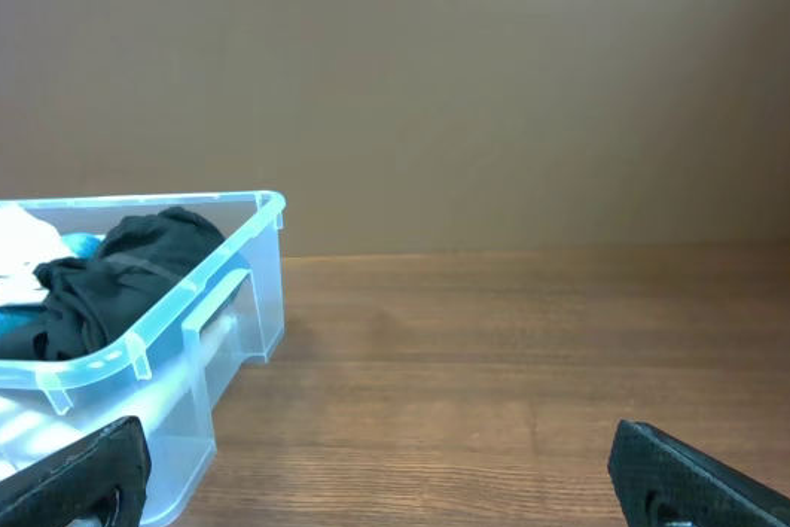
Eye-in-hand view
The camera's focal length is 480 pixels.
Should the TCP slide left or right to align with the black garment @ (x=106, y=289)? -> left
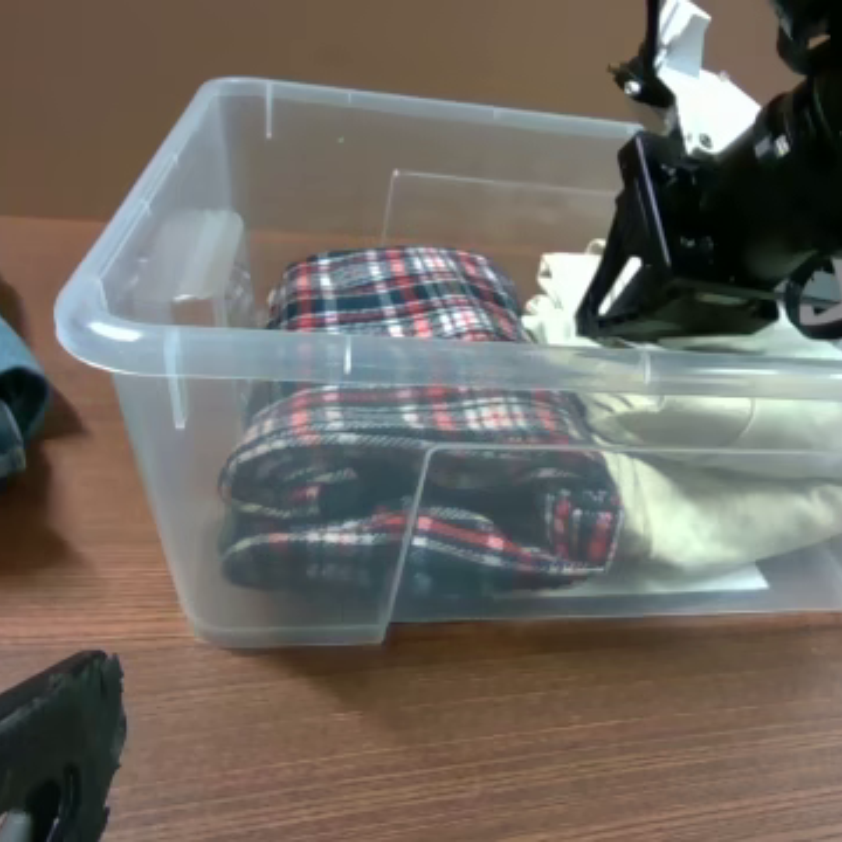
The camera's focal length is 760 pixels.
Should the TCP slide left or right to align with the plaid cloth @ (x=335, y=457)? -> left
